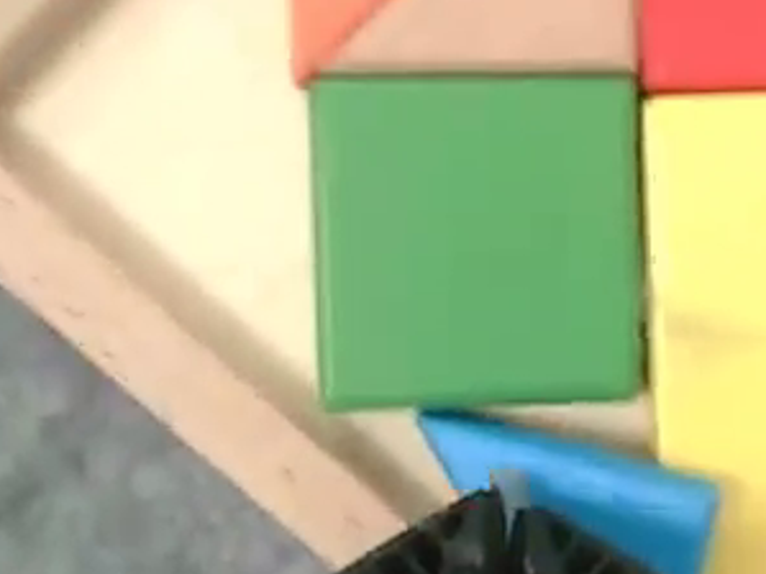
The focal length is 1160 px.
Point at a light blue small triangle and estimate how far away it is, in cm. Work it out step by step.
Position in the image: (649, 511)
Edge pixels: (422, 413), (705, 540)
Apparent size = sqrt((705 - 422)^2 + (540 - 413)^2) = 310 px
True size: about 3.4 cm
Distance from the camera = focal length * true size / apparent size = 1160 * 3.4 / 310 = 12.7 cm
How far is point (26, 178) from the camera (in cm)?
12.8
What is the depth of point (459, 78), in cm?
12.5
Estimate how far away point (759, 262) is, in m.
0.13
